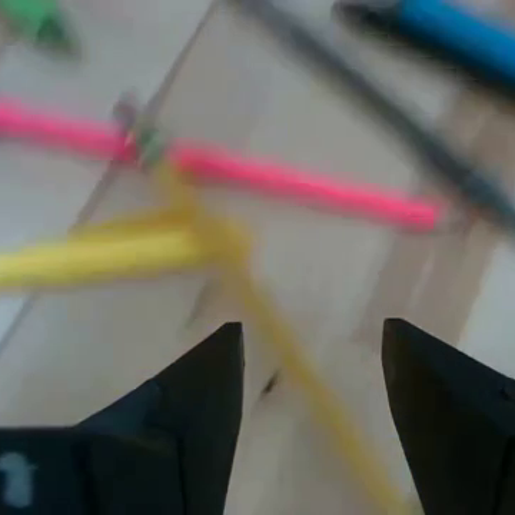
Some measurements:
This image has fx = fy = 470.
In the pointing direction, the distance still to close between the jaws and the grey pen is 3.0 in.
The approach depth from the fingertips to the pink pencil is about 1.9 in.
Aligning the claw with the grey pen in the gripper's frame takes 2.6 in right and 0.8 in up.
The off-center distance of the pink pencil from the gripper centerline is 2.6 in left.
